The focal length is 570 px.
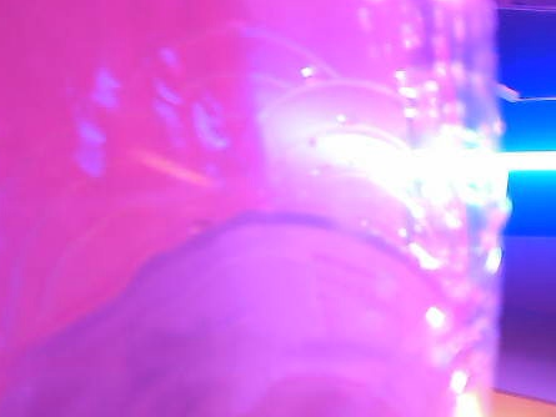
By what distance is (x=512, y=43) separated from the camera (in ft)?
3.50

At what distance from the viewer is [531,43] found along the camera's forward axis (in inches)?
41.31

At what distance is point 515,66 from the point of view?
1.06 meters

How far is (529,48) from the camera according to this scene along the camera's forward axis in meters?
1.05

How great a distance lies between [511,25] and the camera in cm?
107.3

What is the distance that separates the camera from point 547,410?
1.40 metres

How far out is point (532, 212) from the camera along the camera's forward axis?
1089 millimetres
